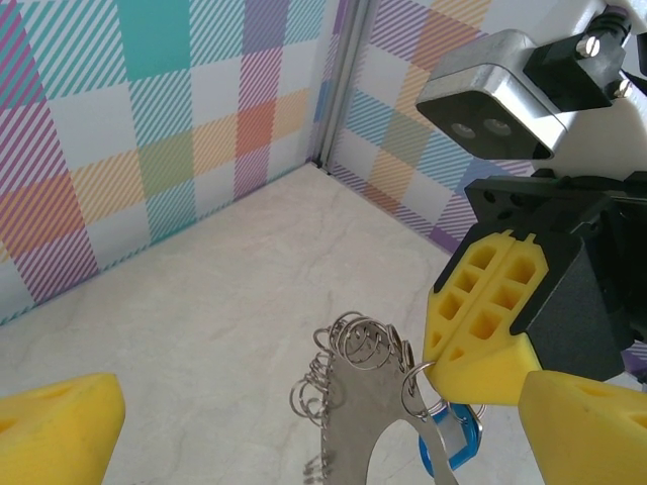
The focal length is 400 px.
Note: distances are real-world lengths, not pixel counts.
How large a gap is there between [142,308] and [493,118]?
521mm

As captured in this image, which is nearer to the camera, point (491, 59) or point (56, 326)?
point (491, 59)

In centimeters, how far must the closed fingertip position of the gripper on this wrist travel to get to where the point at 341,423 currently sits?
11.9

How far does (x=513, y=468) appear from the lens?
487mm

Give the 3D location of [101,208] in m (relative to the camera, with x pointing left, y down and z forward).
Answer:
(0.286, -0.047, 0.523)

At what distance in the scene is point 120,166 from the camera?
0.510m

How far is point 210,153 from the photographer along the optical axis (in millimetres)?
627

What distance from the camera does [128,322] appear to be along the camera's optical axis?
0.522 m

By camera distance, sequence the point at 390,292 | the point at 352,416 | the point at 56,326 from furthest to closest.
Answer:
the point at 390,292, the point at 56,326, the point at 352,416

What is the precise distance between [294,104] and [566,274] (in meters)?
0.670

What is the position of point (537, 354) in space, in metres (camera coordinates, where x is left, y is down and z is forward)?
(-0.073, 0.036, 0.130)

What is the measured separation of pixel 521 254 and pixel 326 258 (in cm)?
53.1

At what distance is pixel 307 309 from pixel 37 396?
0.520m

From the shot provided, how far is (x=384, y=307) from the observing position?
625 mm

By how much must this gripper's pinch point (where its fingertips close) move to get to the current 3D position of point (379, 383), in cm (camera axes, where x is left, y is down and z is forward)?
(-2.6, 2.5, 7.8)

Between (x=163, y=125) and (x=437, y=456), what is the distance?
0.510m

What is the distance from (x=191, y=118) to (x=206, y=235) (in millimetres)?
190

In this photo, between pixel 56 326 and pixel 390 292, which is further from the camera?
pixel 390 292

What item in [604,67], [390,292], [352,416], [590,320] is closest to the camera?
[604,67]

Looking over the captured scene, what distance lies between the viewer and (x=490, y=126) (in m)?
0.140

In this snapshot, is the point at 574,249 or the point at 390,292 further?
the point at 390,292

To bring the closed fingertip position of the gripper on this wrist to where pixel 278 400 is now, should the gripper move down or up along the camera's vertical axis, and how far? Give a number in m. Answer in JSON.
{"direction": "down", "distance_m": 0.159}

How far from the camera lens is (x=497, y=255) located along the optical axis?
0.153 metres

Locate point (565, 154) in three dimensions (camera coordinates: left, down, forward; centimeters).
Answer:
(-10.0, -3.6, 15.9)

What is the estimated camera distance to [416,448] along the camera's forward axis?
1.578ft

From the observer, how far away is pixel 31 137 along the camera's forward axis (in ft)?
1.324

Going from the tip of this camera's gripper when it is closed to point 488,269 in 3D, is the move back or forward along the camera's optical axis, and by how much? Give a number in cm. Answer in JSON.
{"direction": "forward", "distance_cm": 6.0}
